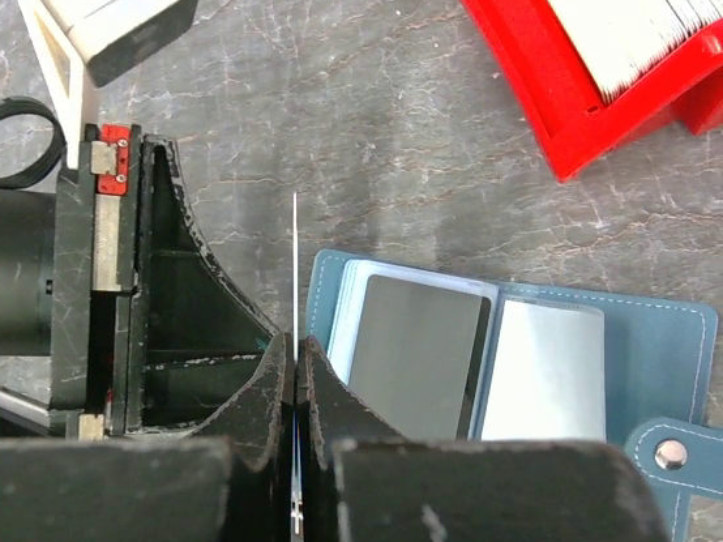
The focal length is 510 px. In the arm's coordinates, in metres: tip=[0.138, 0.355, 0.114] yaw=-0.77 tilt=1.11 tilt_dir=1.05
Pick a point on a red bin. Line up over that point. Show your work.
Red bin: at (539, 103)
Where the gripper would land: (381, 356)
Gap right in the image ≈ 0.071 m
Gap up in the image ≈ 0.093 m
Image right, in the arm's axes = (cos(yaw), sin(yaw)) = (cos(-0.77), sin(-0.77)) = (0.718, -0.696)
Image up, in the arm's axes = (-sin(yaw), cos(yaw)) = (0.696, 0.718)
Move = gap right × image right + gap up × image up = 0.071 × (0.718, -0.696) + 0.093 × (0.696, 0.718) = (0.116, 0.017) m
New position = tip + move = (0.138, 0.355) + (0.116, 0.017) = (0.254, 0.372) m
Distance to move = √(0.116² + 0.017²) = 0.117 m
Lined up to begin with (within 0.02 m)? 0.117 ≥ 0.02, so no
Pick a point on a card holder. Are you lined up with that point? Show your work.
Card holder: at (514, 353)
Where the gripper would land: (381, 356)
Gap right in the image ≈ 0.054 m
Gap up in the image ≈ 0.001 m
Image right, in the arm's axes = (cos(yaw), sin(yaw)) = (cos(-0.77), sin(-0.77)) = (0.718, -0.696)
Image up, in the arm's axes = (-sin(yaw), cos(yaw)) = (0.696, 0.718)
Move = gap right × image right + gap up × image up = 0.054 × (0.718, -0.696) + 0.001 × (0.696, 0.718) = (0.039, -0.037) m
New position = tip + move = (0.138, 0.355) + (0.039, -0.037) = (0.177, 0.318) m
Distance to move = √(0.039² + (-0.037)²) = 0.054 m
Lined up (within 0.02 m)? 0.054 ≥ 0.02, so no
